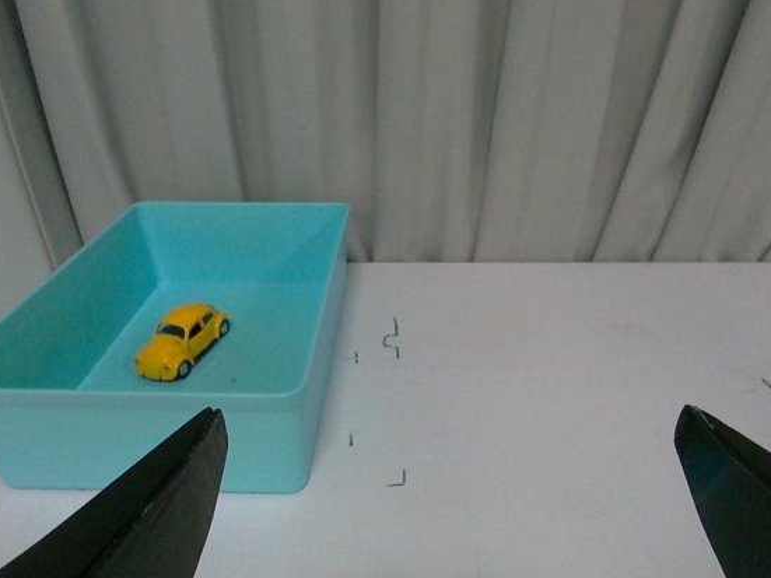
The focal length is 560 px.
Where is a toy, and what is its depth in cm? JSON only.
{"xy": [189, 328], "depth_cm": 49.9}
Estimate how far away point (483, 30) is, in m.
0.497
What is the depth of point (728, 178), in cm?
57.9
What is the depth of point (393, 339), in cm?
56.1
